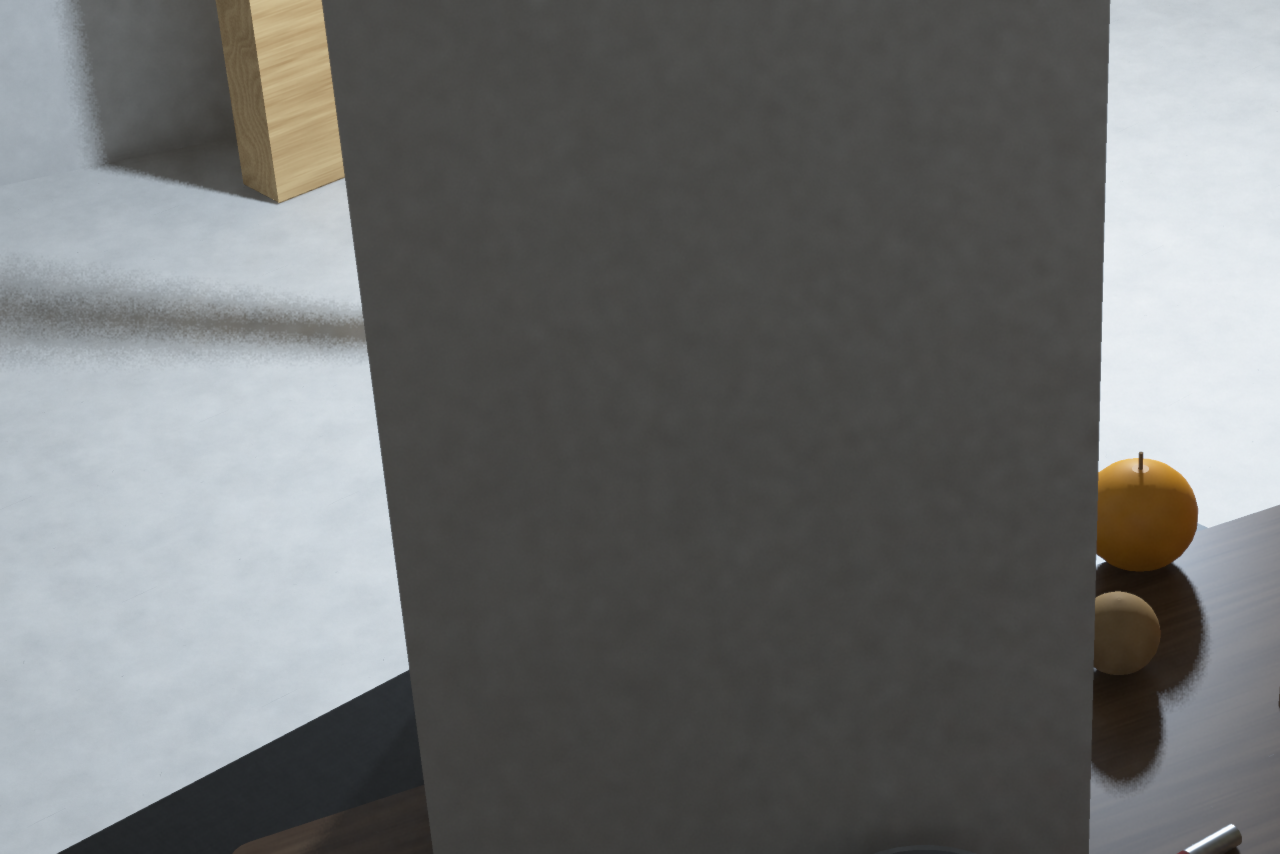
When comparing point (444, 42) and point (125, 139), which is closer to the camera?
point (444, 42)

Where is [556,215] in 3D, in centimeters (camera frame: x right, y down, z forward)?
(-3.0, -7.7, 98.5)

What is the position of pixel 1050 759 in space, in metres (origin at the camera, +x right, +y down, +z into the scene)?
(0.171, 0.138, 1.128)

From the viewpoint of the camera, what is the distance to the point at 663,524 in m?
1.055

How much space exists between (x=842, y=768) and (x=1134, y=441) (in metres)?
1.771

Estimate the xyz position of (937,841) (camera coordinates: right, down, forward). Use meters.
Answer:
(0.126, 0.175, 1.145)

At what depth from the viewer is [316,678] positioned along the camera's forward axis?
8.397 ft

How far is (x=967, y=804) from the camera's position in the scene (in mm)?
1137

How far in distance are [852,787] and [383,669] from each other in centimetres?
147.7

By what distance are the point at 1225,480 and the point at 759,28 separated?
6.219 ft

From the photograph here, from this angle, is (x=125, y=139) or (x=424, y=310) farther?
(x=125, y=139)

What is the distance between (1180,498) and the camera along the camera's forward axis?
145.1 cm

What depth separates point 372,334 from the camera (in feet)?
3.292

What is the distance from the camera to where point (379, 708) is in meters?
1.419

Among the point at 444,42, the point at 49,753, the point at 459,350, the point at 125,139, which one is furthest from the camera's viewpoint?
the point at 125,139

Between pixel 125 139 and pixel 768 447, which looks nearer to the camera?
pixel 768 447

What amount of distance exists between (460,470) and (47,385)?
2.145 metres

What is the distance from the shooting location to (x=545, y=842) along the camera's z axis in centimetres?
112.9

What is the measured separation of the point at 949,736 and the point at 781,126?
0.940 feet

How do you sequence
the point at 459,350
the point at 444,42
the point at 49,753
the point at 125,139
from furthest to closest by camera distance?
the point at 125,139, the point at 49,753, the point at 459,350, the point at 444,42

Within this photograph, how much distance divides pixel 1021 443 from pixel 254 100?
248.2 centimetres

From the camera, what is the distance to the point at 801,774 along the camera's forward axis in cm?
112.2

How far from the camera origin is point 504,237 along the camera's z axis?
38.89 inches
